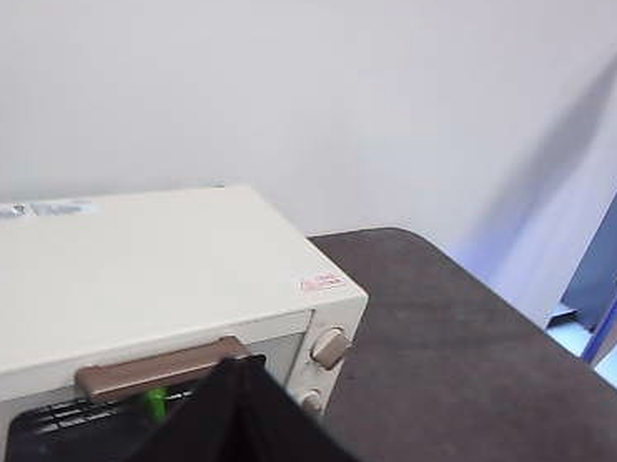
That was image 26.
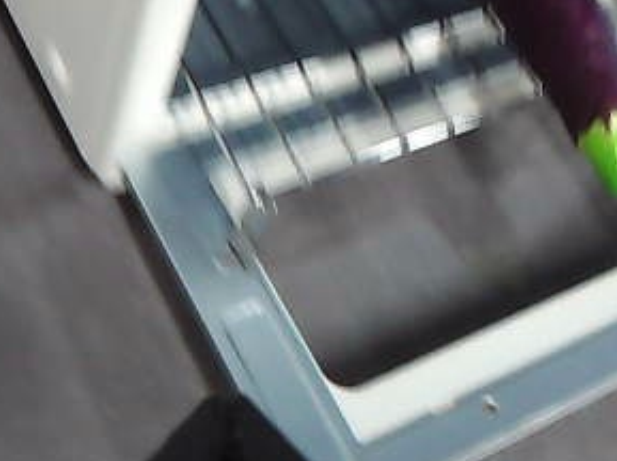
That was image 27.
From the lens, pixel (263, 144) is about 16.2 inches away.
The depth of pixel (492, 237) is 18.5 inches.
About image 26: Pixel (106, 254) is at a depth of 24.2 inches.
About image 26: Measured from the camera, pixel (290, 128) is 41.1 inches away.
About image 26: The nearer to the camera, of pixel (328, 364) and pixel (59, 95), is pixel (328, 364).
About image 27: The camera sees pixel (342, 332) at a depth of 16.7 inches.
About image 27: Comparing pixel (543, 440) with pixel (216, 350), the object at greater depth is pixel (543, 440).
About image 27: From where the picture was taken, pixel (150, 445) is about 14.8 inches away.
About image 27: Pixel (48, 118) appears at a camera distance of 16.9 inches.
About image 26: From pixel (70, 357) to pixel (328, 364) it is 10.0 inches.
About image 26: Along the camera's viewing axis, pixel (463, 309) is 44.2 inches out.
